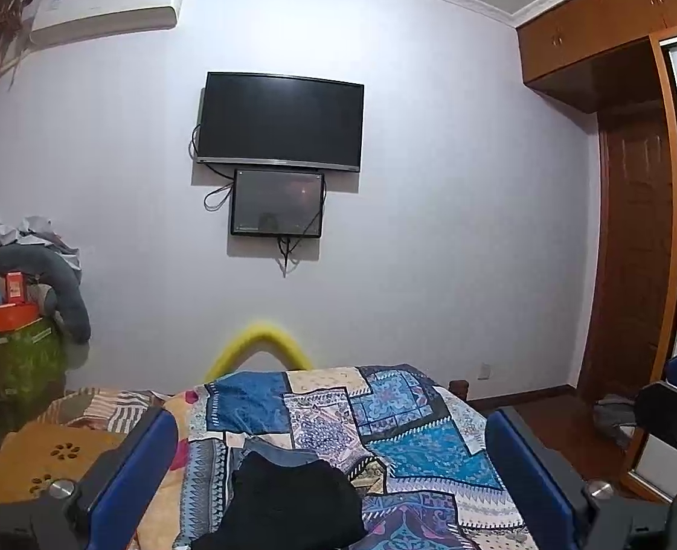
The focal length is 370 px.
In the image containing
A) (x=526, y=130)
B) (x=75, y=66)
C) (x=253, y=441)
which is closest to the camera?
(x=253, y=441)

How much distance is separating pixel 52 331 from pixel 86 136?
917mm

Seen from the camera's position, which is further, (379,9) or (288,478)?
(379,9)

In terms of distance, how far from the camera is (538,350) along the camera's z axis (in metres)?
2.163

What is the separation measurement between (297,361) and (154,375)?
70.4 cm

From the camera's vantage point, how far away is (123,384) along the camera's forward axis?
153.1cm

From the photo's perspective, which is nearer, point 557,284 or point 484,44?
point 484,44

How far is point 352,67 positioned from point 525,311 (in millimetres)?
1701

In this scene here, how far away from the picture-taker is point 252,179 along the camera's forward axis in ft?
5.031

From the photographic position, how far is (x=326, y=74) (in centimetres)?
162.6

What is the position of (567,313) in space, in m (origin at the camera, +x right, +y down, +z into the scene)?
(1.574, 0.234, 2.198)

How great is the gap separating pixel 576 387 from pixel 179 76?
10.215 ft

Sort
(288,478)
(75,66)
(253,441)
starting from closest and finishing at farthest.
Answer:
(288,478), (253,441), (75,66)

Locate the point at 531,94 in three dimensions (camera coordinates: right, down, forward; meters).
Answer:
(1.224, -1.177, 1.944)

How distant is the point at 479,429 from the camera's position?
77.6 centimetres

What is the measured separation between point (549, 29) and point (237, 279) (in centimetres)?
225.6

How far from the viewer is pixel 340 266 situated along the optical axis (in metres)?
1.751

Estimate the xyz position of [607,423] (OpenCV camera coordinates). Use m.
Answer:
(1.483, 0.771, 1.517)

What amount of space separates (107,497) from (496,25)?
2660 mm

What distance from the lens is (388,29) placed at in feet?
5.486

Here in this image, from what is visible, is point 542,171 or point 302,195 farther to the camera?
point 542,171

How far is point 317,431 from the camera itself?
82.6 centimetres

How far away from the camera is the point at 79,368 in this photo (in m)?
1.465
